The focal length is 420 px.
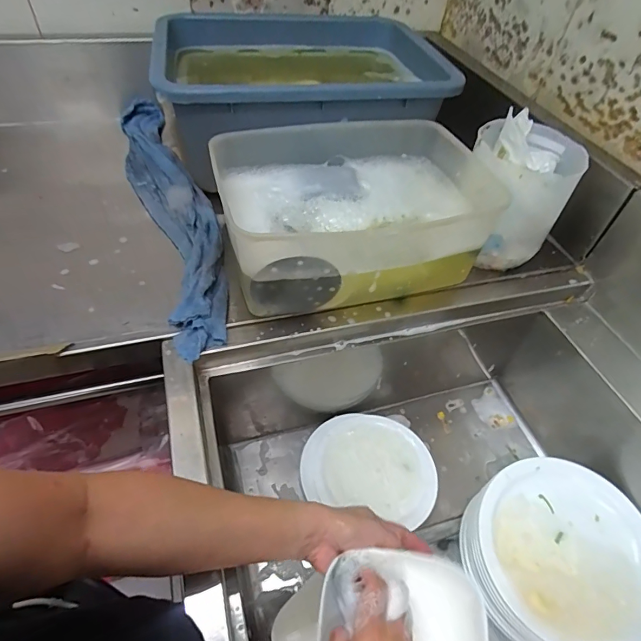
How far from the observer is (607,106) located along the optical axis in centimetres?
66.9

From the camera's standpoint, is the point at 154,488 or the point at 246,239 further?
the point at 246,239

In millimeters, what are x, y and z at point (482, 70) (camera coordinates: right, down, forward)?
(357, -550, 923)

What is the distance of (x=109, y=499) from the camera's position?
30.9 centimetres

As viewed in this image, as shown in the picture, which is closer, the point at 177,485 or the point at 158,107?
the point at 177,485

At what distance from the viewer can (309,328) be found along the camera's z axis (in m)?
0.574

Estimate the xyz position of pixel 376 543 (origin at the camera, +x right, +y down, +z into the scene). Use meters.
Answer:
(0.054, 0.214, 0.403)

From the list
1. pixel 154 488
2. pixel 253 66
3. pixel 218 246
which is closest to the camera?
pixel 154 488

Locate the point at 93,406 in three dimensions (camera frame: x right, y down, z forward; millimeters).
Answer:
(-434, 165, 803)

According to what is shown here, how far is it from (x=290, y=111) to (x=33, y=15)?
2.112 feet

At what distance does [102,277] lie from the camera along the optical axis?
24.12 inches

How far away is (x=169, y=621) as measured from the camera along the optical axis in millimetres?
255

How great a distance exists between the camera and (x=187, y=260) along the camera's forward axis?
2.082 ft

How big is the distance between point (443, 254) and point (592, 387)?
0.416 metres

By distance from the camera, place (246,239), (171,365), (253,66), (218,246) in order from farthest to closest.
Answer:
1. (253,66)
2. (218,246)
3. (171,365)
4. (246,239)

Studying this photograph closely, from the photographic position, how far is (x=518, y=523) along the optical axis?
1.892ft

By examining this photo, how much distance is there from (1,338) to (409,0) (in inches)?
41.98

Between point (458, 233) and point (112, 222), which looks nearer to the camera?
point (458, 233)

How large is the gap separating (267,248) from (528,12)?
0.747m

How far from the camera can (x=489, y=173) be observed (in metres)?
0.588

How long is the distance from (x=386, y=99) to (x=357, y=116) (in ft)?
0.164

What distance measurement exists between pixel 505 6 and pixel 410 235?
2.210 ft

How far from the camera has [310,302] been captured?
0.566 meters
